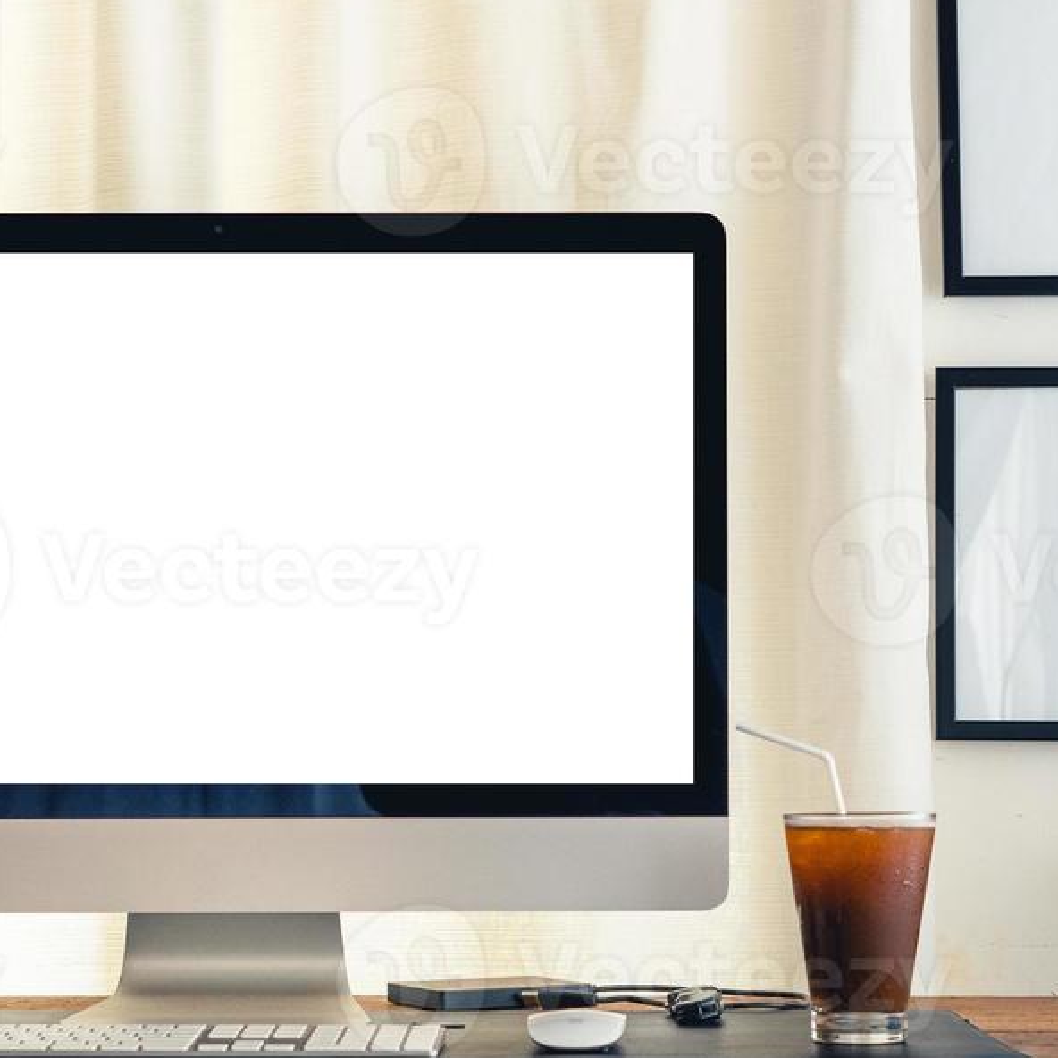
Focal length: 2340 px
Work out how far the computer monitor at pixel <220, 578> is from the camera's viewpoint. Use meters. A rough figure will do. The range from the camera to the computer monitor at pixel <220, 578> is 1.5 m.
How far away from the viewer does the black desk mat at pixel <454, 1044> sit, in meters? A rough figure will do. From the viewpoint of this photo, the black desk mat at pixel <454, 1044> is 1.4 m away.
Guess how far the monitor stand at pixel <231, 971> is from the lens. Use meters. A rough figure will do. The camera sees the monitor stand at pixel <231, 971> at a depth of 1.5 m.
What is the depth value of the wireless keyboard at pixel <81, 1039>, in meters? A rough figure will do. From the lens, the wireless keyboard at pixel <81, 1039> is about 1.3 m away.
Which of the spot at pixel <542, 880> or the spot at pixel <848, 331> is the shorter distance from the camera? Checking the spot at pixel <542, 880> against the spot at pixel <848, 331>, the one with less depth is the spot at pixel <542, 880>.
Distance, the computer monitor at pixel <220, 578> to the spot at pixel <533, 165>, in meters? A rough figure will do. The spot at pixel <533, 165> lies at a distance from the computer monitor at pixel <220, 578> of about 0.5 m.
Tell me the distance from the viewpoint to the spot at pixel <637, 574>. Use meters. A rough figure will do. By my estimate, the spot at pixel <637, 574> is 1.5 m from the camera.
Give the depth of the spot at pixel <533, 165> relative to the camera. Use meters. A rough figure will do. The depth of the spot at pixel <533, 165> is 1.8 m.
